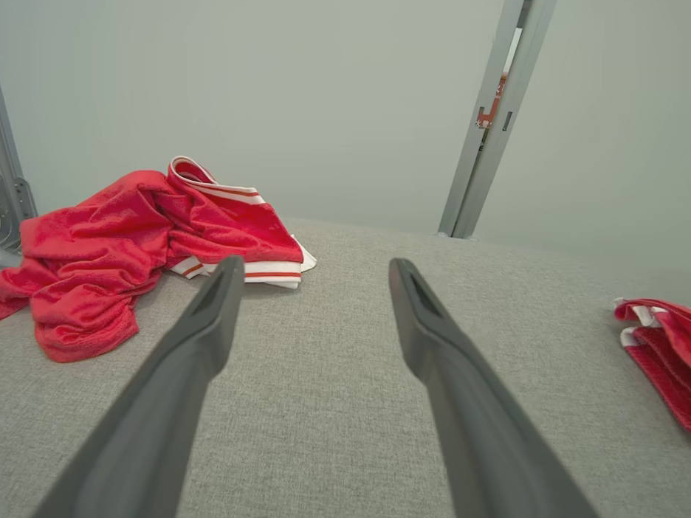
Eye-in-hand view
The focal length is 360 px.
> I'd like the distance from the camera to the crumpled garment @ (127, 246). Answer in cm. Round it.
approximately 28 cm
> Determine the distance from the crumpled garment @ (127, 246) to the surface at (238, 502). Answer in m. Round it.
approximately 0.21 m
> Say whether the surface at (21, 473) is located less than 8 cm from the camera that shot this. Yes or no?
no
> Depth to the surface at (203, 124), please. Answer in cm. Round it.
approximately 70 cm
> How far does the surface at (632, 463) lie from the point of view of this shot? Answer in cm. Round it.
approximately 24 cm
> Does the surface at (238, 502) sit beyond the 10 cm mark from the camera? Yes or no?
yes
